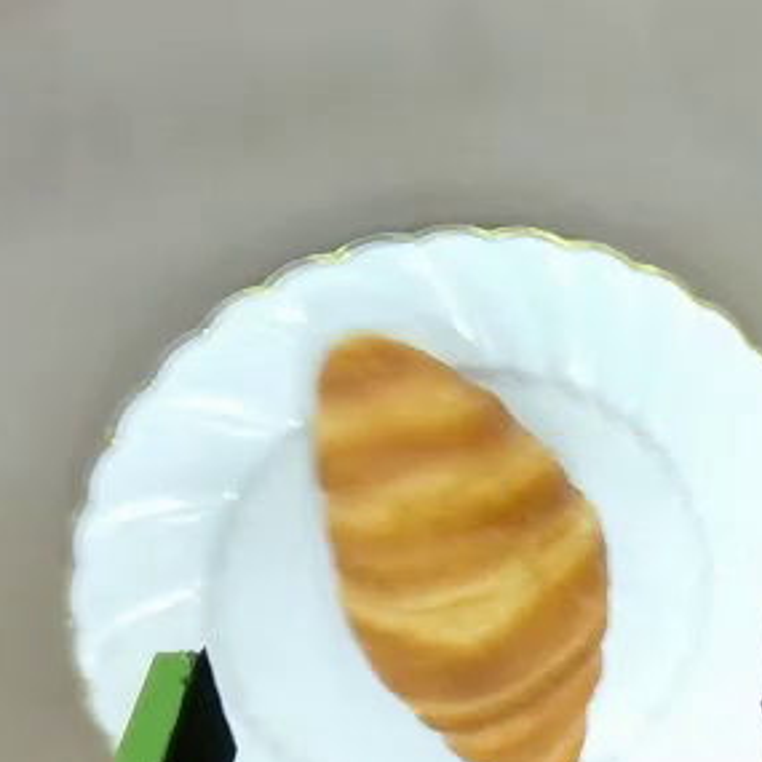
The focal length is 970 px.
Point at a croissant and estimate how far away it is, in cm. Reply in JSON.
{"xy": [463, 538], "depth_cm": 22.8}
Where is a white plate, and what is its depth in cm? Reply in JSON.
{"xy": [672, 423], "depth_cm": 25.8}
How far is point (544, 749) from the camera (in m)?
0.260
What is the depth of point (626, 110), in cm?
24.9
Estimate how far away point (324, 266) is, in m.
0.241
